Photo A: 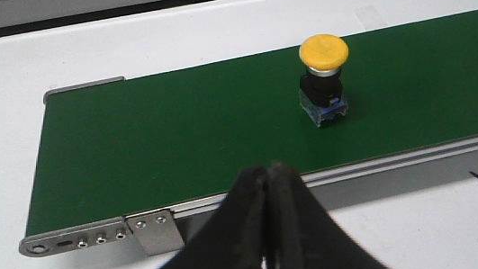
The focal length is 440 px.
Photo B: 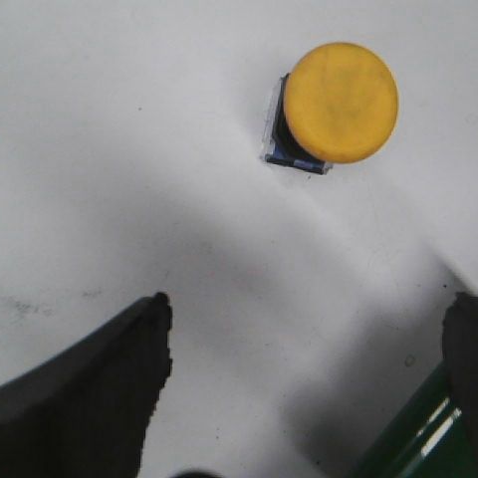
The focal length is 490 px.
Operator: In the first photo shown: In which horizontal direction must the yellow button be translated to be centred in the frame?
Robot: left
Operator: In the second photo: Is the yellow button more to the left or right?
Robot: right
